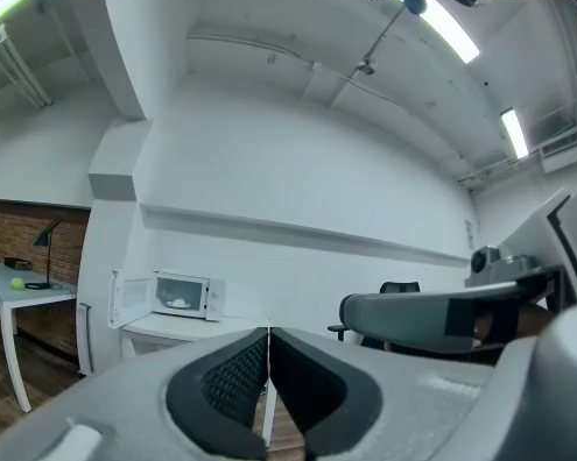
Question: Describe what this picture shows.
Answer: A wide-angle view from a gripper with black fingers shows a white-walled room with an open microwave on a white table, a desk lamp on another table at the left, and bright ceiling lights.

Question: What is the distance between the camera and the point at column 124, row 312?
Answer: 0.53m

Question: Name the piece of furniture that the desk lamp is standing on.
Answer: A table

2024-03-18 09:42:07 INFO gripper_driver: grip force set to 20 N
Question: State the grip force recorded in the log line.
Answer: The grip force was set to 20 N.

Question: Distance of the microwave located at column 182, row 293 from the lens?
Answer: 0.90m

